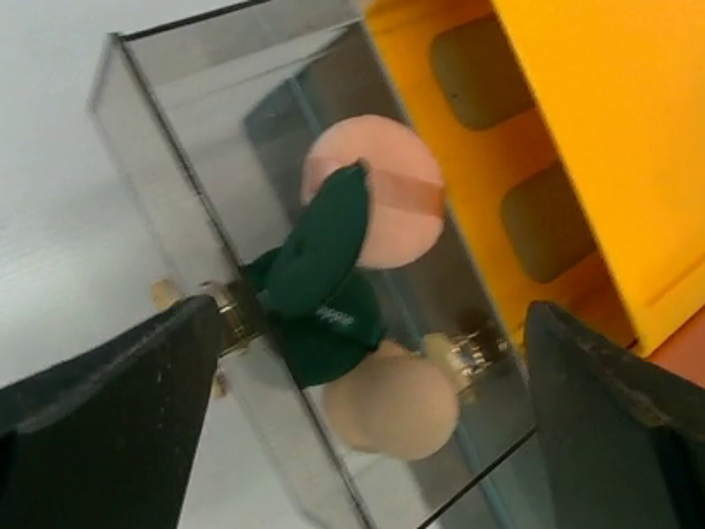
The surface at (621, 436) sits nine centimetres from the camera.
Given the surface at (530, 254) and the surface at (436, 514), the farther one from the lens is the surface at (530, 254).
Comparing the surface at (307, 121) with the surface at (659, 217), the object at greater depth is the surface at (307, 121).
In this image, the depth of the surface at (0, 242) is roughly thirty-five centimetres.
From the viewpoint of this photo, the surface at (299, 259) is twenty-two centimetres away.
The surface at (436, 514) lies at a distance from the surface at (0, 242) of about twenty-seven centimetres.
